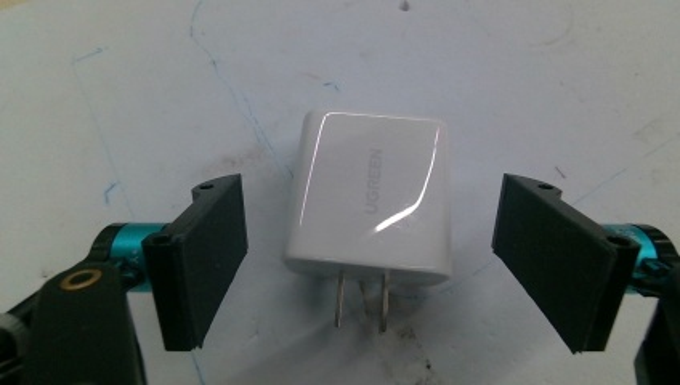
Question: closest to cam between point 100,254 and the white UGREEN plug charger located at 369,193?
Answer: Point 100,254

Question: How far away does point 257,345 sit from the point where this was shot? I need it in centimetres.
Answer: 10.9 centimeters

Question: Tell me how far into the scene point 39,98 sits, measured from the camera. I need it in centimetres.
Answer: 14.4 centimeters

Question: How far off is point 368,214 from whoever took this picture? I need it in centimetres.
Answer: 9.6 centimeters

Question: How far away does point 196,34 sit from the point where this was shot? I need it in centimetres.
Answer: 15.8 centimeters

